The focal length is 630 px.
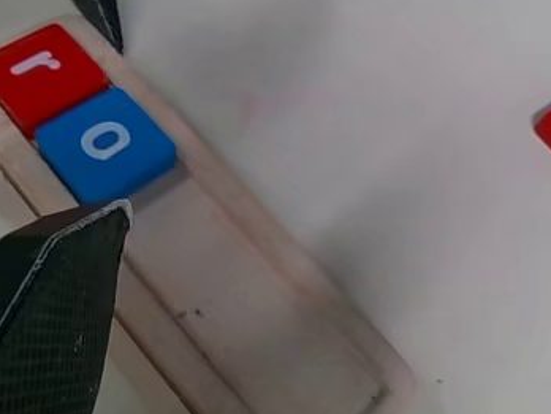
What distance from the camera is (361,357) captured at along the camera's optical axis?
0.192m

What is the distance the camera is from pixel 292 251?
0.206 m

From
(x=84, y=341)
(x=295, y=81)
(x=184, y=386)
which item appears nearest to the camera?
(x=84, y=341)

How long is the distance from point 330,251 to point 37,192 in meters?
0.093

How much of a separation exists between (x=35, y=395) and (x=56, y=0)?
0.199 meters

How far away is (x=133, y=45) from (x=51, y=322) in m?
0.178

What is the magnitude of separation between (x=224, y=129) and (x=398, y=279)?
81 mm

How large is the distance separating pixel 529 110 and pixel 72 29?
181mm

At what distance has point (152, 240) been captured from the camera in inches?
7.76

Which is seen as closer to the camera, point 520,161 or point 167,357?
point 167,357

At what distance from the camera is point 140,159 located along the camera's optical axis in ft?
0.628

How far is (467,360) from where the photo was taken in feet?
0.646

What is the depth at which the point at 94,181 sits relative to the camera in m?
0.186

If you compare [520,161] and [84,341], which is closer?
[84,341]

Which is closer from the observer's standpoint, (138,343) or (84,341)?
(84,341)

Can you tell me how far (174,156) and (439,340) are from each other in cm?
10.2

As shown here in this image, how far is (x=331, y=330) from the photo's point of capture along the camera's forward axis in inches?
7.65

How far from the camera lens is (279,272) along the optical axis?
0.659 feet

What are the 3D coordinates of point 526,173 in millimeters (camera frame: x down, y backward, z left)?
(-13, -239, -97)

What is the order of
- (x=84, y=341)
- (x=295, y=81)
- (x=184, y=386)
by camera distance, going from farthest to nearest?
1. (x=295, y=81)
2. (x=184, y=386)
3. (x=84, y=341)

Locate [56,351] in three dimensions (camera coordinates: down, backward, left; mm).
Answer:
(17, -74, 26)

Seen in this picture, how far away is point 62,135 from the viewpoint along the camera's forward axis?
191mm

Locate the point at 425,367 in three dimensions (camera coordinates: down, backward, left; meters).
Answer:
(0.049, -0.194, -0.046)
